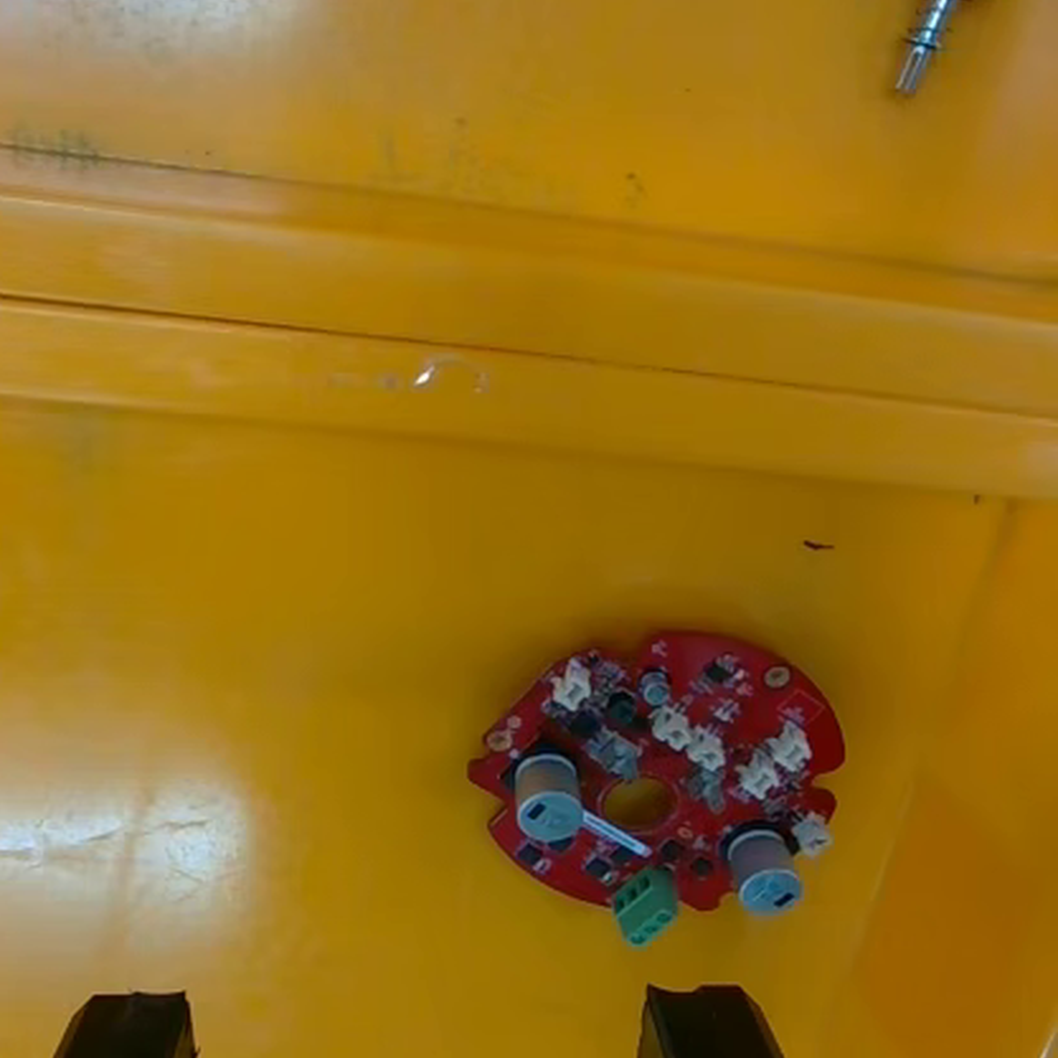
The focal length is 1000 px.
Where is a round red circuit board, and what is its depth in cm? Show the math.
Pixel: (721, 737)
Opposite edges: (476, 759), (815, 777)
Size in the image = sqrt((815 - 476)^2 + (777 - 759)^2) = 339 px
Real size: about 8.7 cm
Depth = focal length * real size / size in the image = 1000 * 8.7 / 339 = 25.7 cm
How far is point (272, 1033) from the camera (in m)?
0.29
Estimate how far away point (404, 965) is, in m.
0.28
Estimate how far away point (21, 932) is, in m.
0.27
